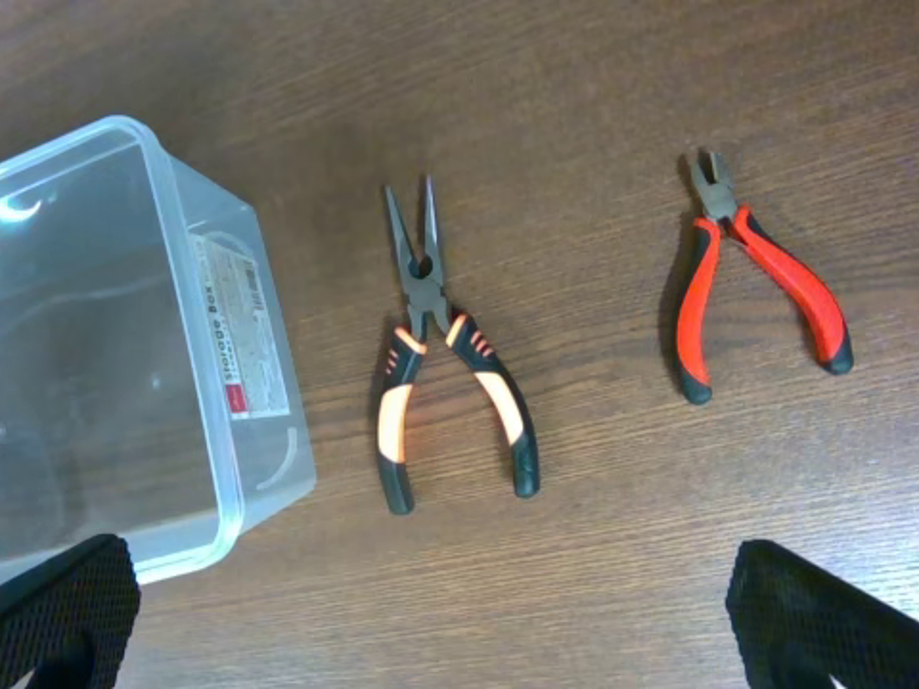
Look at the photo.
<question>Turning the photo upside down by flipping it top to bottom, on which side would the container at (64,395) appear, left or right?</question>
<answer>left</answer>
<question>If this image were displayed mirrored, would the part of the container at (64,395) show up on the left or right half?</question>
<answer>right</answer>
